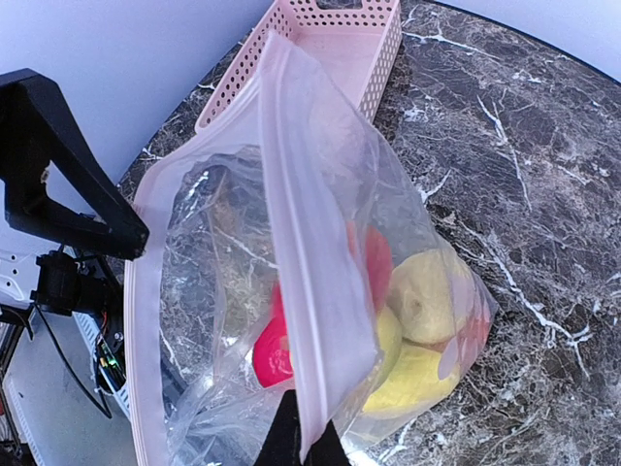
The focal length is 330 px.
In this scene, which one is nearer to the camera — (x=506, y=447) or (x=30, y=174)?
(x=30, y=174)

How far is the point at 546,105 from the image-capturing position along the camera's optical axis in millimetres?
334

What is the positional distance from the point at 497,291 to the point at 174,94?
0.638m

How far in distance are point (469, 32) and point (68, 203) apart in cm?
76.3

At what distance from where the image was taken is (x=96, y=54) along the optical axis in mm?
434

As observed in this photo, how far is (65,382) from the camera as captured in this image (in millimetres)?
463

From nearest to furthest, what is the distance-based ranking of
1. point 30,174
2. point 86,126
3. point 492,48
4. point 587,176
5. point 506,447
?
1. point 30,174
2. point 506,447
3. point 587,176
4. point 492,48
5. point 86,126

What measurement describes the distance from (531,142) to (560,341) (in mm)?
234

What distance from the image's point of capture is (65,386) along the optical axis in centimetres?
46.1

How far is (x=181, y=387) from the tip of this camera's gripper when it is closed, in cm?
35.0

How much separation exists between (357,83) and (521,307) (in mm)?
358

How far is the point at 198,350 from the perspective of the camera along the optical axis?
0.382 metres

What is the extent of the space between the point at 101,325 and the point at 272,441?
51.2cm

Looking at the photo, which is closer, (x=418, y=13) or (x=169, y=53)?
(x=418, y=13)

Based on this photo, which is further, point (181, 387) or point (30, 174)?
point (181, 387)

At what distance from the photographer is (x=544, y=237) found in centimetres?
29.6

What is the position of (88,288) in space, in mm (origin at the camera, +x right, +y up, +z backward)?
(-324, -84, -432)

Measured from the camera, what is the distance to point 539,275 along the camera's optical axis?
28.7cm

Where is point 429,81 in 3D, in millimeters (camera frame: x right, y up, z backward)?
(177, 211, -405)

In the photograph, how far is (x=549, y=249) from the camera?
0.290 metres

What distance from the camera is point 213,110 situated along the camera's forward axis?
1.385ft

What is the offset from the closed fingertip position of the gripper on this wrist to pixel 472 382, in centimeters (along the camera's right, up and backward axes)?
(17.0, -9.6, -18.7)

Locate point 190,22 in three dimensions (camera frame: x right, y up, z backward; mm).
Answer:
(-212, 402, -523)

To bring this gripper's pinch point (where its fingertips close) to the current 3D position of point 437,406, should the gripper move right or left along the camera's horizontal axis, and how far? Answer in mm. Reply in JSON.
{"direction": "right", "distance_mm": 136}

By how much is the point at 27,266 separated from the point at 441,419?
517mm

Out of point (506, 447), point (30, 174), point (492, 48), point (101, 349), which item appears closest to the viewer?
point (30, 174)

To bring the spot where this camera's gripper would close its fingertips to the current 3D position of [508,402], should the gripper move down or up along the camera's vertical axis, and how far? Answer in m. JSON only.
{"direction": "down", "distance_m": 0.117}
